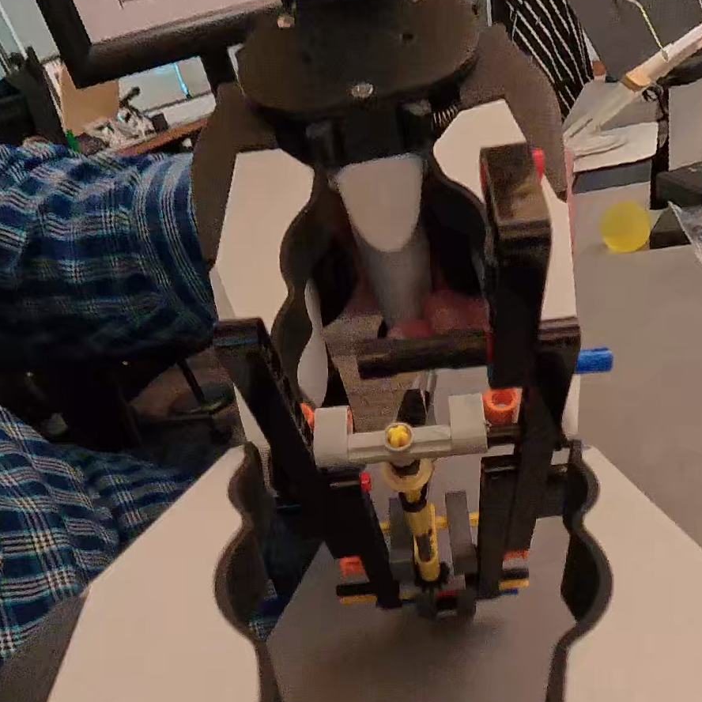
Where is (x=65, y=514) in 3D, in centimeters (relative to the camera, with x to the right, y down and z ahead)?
(-12.4, 7.5, 28.4)

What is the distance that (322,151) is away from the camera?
0.207 meters

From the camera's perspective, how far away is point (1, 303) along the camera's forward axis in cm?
38.2

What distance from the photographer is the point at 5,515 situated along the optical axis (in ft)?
0.824

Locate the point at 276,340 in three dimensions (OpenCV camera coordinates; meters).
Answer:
(-0.018, 0.000, 0.164)

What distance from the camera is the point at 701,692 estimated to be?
64 millimetres

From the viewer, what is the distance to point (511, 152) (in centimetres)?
11.3

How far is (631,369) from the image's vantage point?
1.261 feet

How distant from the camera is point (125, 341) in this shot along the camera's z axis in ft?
1.268

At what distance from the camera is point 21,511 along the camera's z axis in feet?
0.851

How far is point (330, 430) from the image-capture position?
0.148 metres

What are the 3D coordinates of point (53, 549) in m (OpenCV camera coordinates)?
(-0.119, 0.082, 0.258)
